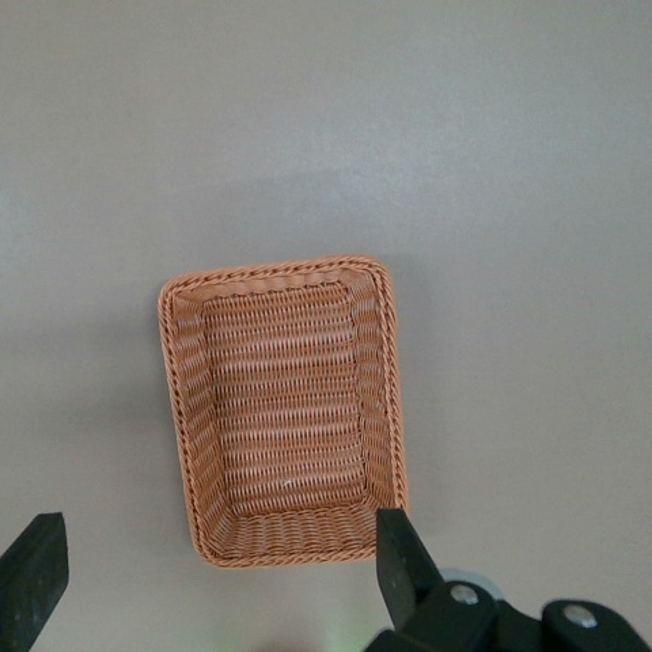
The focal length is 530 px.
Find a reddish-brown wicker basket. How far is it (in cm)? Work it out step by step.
Pixel: (283, 366)
Edge pixels: (271, 265), (305, 562)
Size in the image = sqrt((305 - 271)^2 + (562 - 265)^2) = 299 px
Physical size ≈ 33.5 cm
Depth = focal length * physical size / size in the image = 530 * 33.5 / 299 = 59.4 cm
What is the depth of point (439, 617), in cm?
9.7
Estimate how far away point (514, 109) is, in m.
0.548
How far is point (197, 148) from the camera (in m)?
0.578
